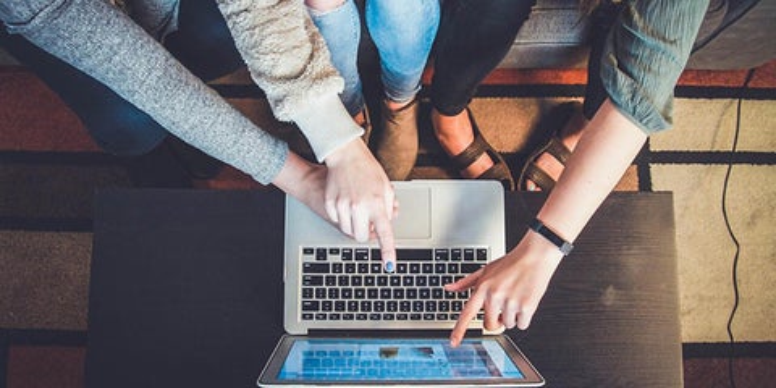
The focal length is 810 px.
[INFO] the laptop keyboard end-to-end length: 249 millimeters
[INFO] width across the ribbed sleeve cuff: 70 millimeters
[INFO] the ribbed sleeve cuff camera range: 1024 millimeters
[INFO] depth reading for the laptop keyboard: 1072 millimeters
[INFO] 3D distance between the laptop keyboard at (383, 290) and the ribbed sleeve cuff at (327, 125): 231 millimeters
